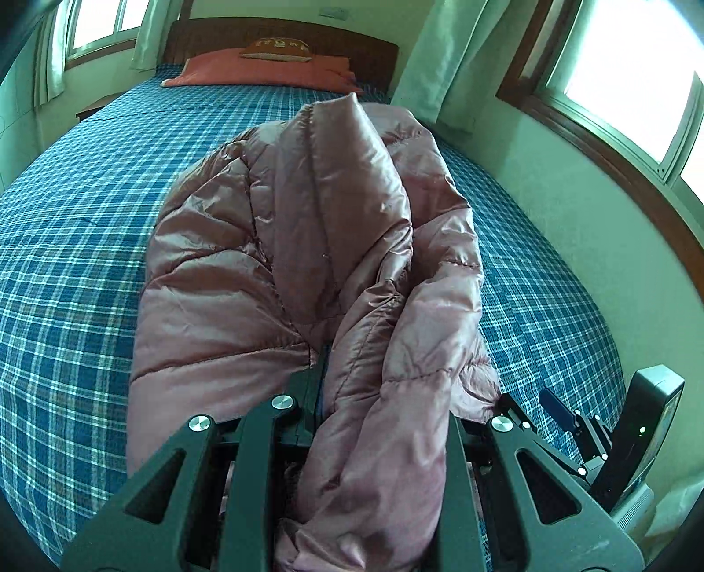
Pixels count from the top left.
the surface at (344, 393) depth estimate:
77 mm.
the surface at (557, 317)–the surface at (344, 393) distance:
486 mm.
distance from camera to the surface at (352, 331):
92 mm.
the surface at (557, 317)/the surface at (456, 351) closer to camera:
The surface at (456, 351).
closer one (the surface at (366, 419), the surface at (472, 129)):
The surface at (366, 419).
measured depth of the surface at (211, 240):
129 mm.
